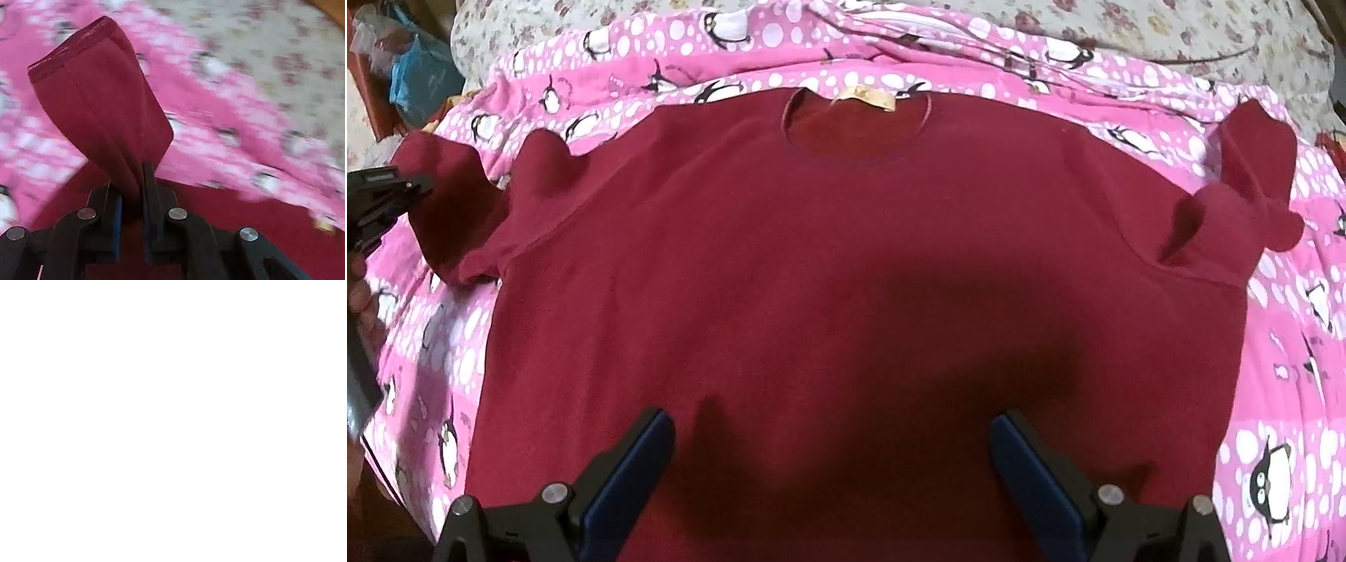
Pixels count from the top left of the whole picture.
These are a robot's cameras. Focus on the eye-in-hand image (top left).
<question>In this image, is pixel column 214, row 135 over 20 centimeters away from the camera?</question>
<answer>Yes</answer>
